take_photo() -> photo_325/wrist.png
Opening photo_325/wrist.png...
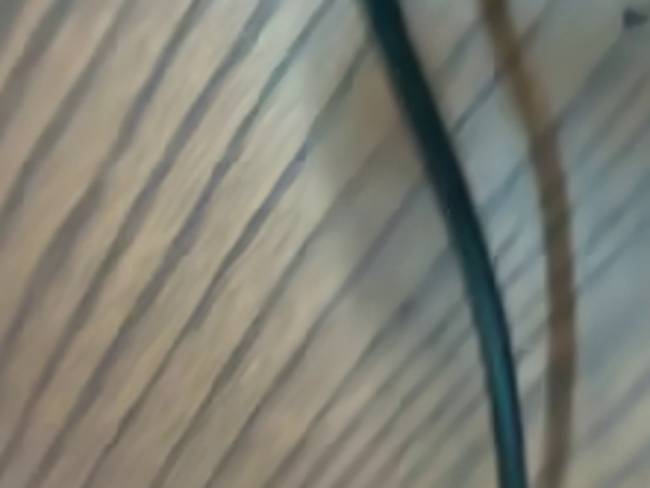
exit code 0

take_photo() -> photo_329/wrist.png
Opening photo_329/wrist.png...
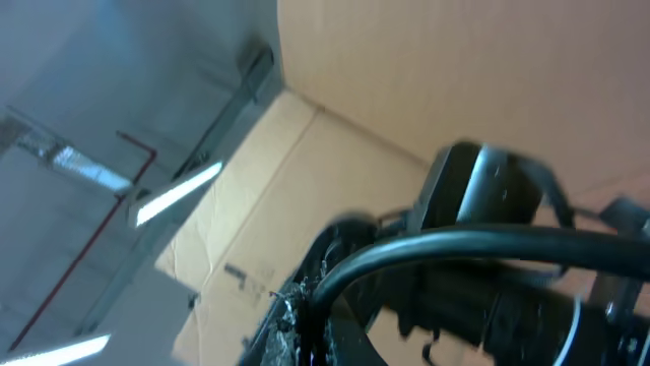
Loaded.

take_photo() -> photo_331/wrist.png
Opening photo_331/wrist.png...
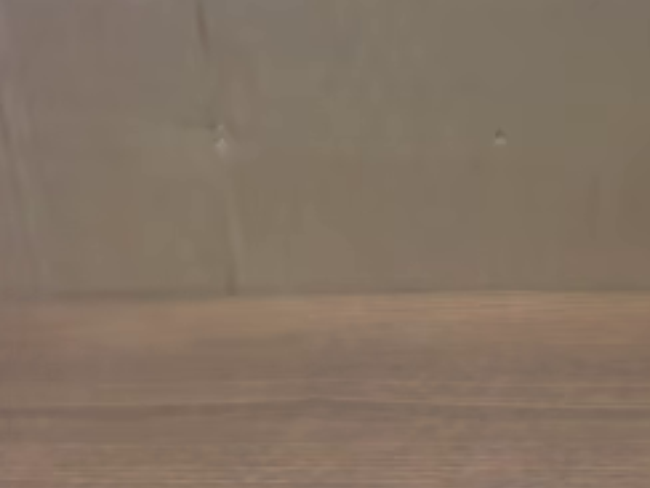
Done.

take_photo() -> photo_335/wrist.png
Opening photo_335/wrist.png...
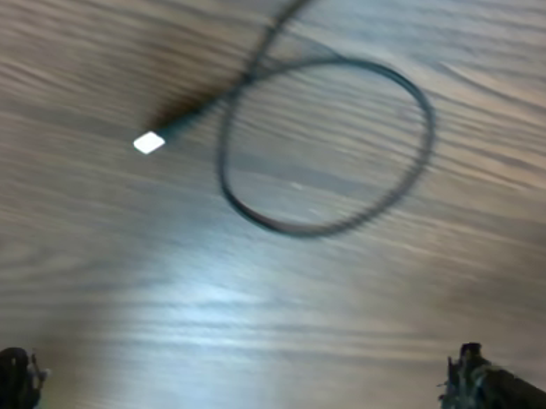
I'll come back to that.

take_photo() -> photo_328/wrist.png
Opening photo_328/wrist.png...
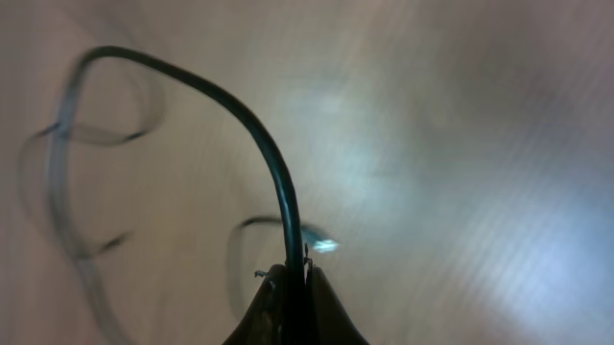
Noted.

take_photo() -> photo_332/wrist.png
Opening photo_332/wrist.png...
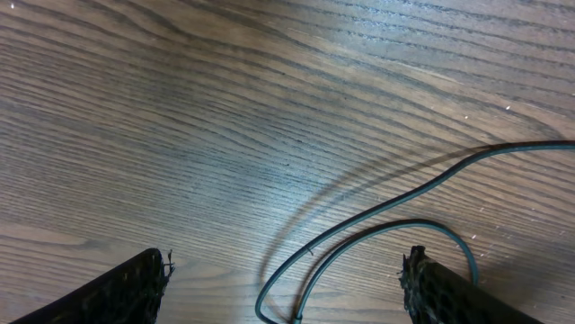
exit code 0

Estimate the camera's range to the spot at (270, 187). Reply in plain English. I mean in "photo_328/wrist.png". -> 34 centimeters or so.
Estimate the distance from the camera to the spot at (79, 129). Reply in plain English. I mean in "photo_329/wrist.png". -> Somewhere near 292 centimeters.
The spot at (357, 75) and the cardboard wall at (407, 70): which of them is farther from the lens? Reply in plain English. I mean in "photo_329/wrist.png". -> I'd go with the spot at (357, 75).
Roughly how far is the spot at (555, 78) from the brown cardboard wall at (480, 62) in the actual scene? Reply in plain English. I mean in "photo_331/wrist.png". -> roughly 5 centimeters
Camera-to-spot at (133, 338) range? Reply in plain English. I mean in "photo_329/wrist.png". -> About 333 centimeters from the camera.
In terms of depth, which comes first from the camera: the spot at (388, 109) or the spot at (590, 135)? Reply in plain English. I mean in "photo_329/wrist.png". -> The nearer one is the spot at (590, 135).
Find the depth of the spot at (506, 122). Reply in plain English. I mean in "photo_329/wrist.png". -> I'd say 64 centimeters.
